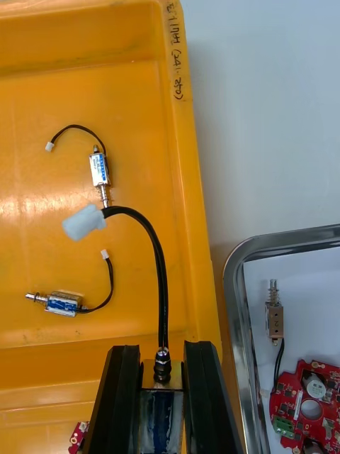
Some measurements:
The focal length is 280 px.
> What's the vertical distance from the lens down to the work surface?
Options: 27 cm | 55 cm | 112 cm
27 cm
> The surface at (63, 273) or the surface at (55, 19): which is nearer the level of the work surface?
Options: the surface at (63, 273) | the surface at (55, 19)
the surface at (63, 273)
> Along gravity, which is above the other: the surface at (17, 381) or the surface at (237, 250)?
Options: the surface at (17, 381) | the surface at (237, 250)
the surface at (17, 381)
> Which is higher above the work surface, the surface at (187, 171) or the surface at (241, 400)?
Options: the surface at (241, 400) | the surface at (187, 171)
the surface at (187, 171)
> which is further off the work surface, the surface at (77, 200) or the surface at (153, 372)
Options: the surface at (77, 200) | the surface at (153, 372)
the surface at (153, 372)
